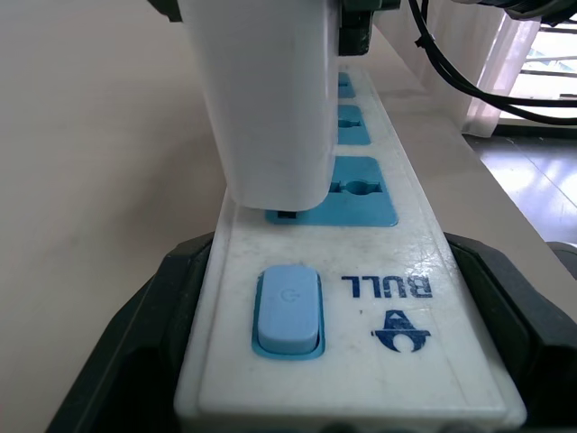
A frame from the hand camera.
How far away from the viewer does the power strip at 388,262 sit? Answer in metres.
Answer:
0.077 m
How far away from the viewer does the blue socket at 361,189 sit? Answer in metres.
Answer:
0.101 m
How far away from the viewer does the switch at 288,308 sit? Answer in metres.
Answer:
0.065 m
How far away from the viewer does the point at 338,419 sit? Answer in metres.
Answer:
0.057 m
How far away from the viewer does the point at 94,367 sit? Answer in metres.
Answer:
0.057 m
How far away from the viewer does the point at 275,93 sit? Answer in metres.
Answer:
0.064 m
How far apart are the power strip at 388,262 and the switch at 288,308 in real space, point to point? Answer in metres.
Answer:
0.026 m
What depth does the camera see the point at 264,247 at? Answer in metres.
Answer:
0.079 m
